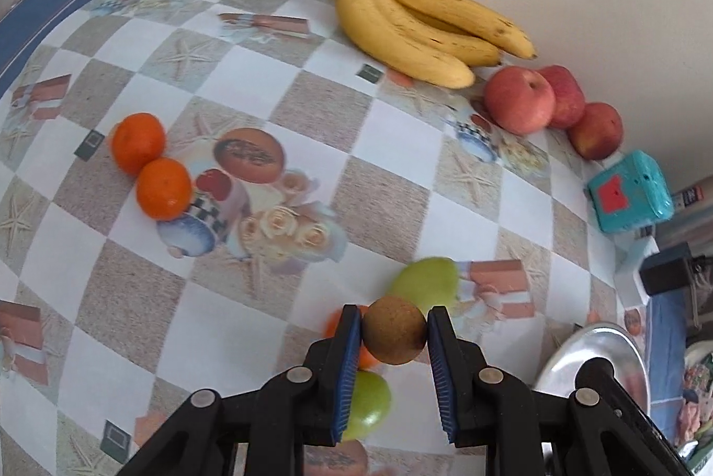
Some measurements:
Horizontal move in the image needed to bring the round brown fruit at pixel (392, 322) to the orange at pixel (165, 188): left.
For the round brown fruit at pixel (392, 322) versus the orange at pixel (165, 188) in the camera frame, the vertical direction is down.
